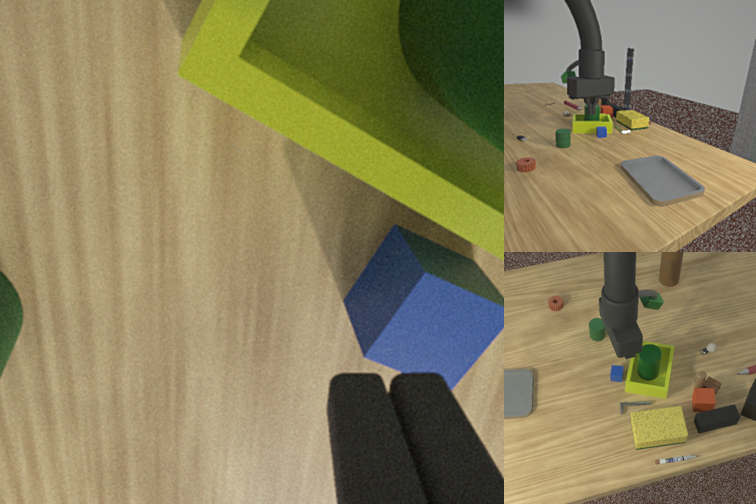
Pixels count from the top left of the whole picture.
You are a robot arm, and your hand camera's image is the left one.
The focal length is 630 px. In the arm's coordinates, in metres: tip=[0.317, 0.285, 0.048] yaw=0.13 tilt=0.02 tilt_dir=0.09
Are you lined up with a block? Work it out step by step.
Block: at (424, 307)
Spot straight below the gripper: (319, 227)
Error right in the image ≈ 0.022 m
Error up in the image ≈ -0.009 m
Image right, in the arm's axes = (cos(yaw), sin(yaw)) = (cos(0.13), sin(0.13)) = (0.992, 0.130)
Image up, in the arm's axes = (-sin(yaw), cos(yaw)) = (-0.130, 0.992)
Move = error right * image right + error up * image up = 0.022 * (0.992, 0.130) + (-0.009) * (-0.130, 0.992) = (0.023, -0.006) m
New position = tip + move = (0.317, 0.285) + (0.023, -0.006) = (0.340, 0.279) m
Distance to move = sqrt(0.023^2 + (-0.006)^2) = 0.024 m
Lined up (within 0.02 m)? 0.024 >= 0.02, so no
